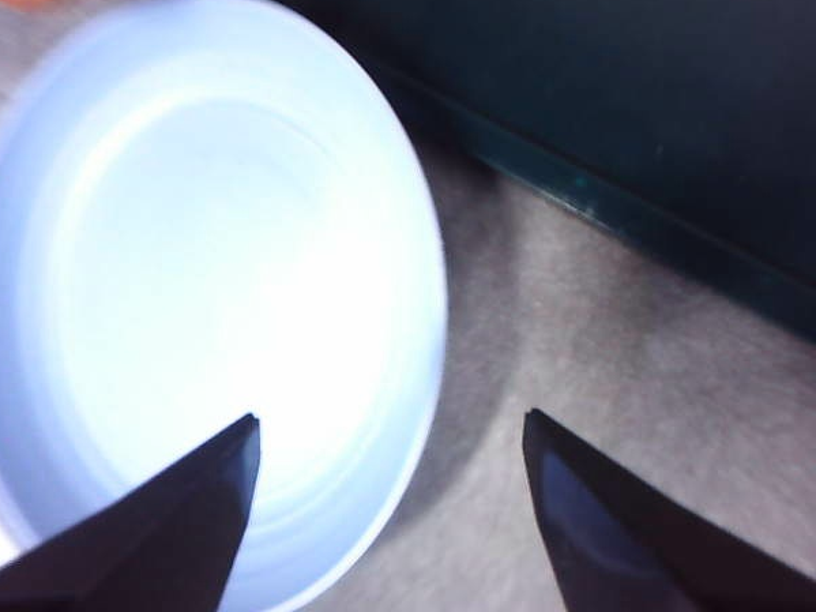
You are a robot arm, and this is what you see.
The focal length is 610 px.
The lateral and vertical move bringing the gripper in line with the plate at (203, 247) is seven centimetres left and zero centimetres up.
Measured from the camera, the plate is twenty-two centimetres away.
